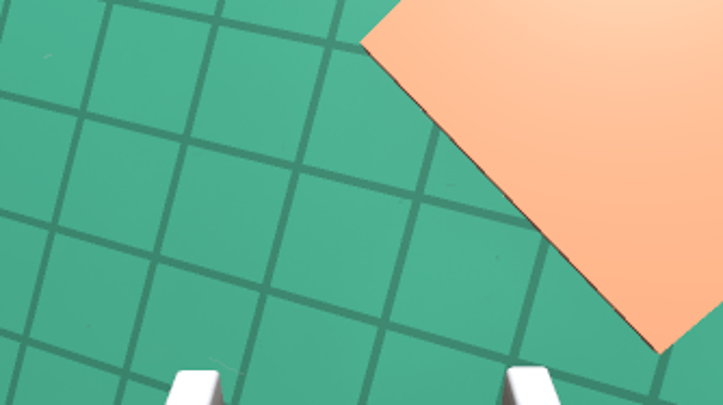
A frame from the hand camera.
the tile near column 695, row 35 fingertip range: 109mm
